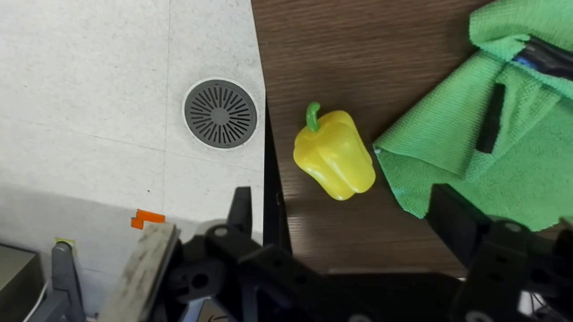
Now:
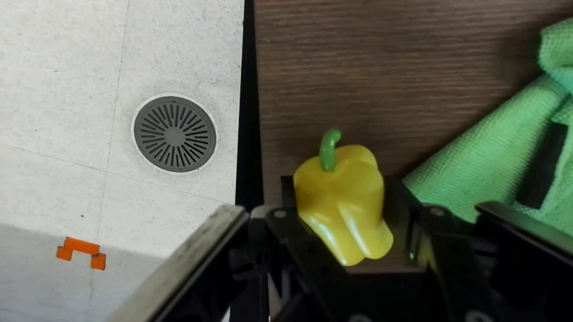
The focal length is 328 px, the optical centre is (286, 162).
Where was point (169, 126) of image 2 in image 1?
[214, 107]
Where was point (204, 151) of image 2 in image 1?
[247, 127]
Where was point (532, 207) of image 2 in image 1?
[487, 152]
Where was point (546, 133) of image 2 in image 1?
[493, 91]
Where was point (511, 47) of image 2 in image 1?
[454, 27]
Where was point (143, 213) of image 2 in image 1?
[199, 186]
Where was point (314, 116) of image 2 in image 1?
[306, 93]
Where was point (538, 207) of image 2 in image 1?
[491, 153]
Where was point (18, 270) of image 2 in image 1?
[103, 238]
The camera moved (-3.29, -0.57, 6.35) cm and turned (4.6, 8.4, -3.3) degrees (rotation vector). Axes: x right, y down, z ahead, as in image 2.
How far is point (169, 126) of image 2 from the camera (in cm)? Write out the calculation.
Same point in image 1: (214, 107)
Lens distortion: small
With the camera's turn undone = (214, 107) rotated by (-4.6, -8.4, 3.3) degrees = (165, 126)
Shift in x = 165 - 169 = -4 px, too small to triangulate
Depth by eye ≈ 93.8 cm
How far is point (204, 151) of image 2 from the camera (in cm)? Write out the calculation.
Same point in image 1: (247, 127)
Lens distortion: small
With the camera's turn undone = (247, 127) rotated by (-4.6, -8.4, 3.3) degrees = (199, 149)
Shift in x = 199 - 204 = -5 px, too small to triangulate
Depth by eye ≈ 97.1 cm
